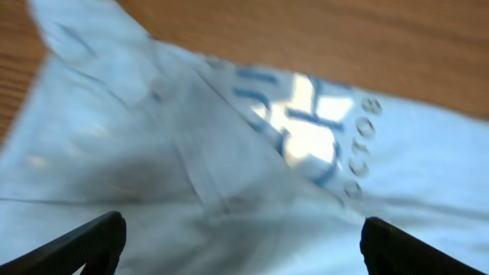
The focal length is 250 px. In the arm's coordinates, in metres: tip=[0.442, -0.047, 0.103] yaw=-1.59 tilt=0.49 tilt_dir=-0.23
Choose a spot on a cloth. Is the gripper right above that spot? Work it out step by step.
Cloth: at (229, 153)
Spot straight below the gripper: (229, 182)
Offset right in the image: about 0.000 m
Offset up in the image: about 0.023 m
Image right, in the arm's axes = (cos(yaw), sin(yaw)) = (cos(-1.59), sin(-1.59)) = (-0.019, -1.000)
Image up, in the arm's axes = (-sin(yaw), cos(yaw)) = (1.000, -0.019)
Move = offset right * image right + offset up * image up = 0.000 * (-0.019, -1.000) + 0.023 * (1.000, -0.019) = (0.023, 0.000) m
New position = tip + move = (0.442, -0.047) + (0.023, 0.000) = (0.465, -0.047) m
Distance to move = sqrt(0.023^2 + 0.000^2) = 0.023 m
Lined up (within 0.02 m)? 0.023 >= 0.02, so no
